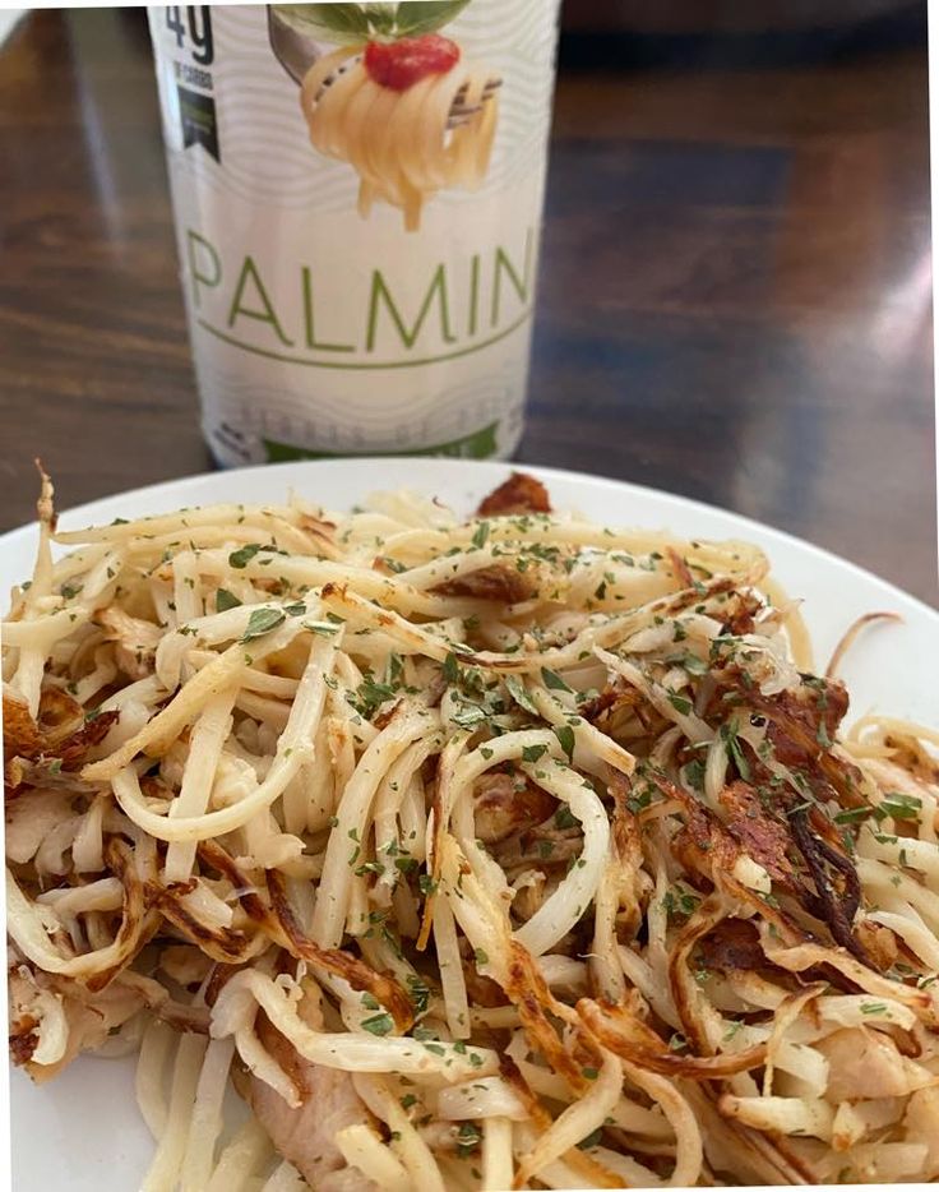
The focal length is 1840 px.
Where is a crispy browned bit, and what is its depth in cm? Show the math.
Pixel: (656, 1048)
Opposite edges: (577, 1011), (759, 1066)
Apparent size = √((759 - 577)² + (1066 - 1011)²) = 190 px
Physical size ≈ 3.1 cm
Distance from the camera = focal length × physical size / apparent size = 1840 × 3.1 / 190 = 30.0 cm
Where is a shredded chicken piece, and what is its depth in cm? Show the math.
Pixel: (490, 585)
Opposite edges: (430, 590), (533, 583)
Apparent size = √((533 - 430)² + (590 - 583)²) = 103 px
Physical size ≈ 2.0 cm
Distance from the camera = focal length × physical size / apparent size = 1840 × 2.0 / 103 = 35.7 cm
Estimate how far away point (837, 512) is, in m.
0.472
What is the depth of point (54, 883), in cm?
32.3
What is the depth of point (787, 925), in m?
0.307
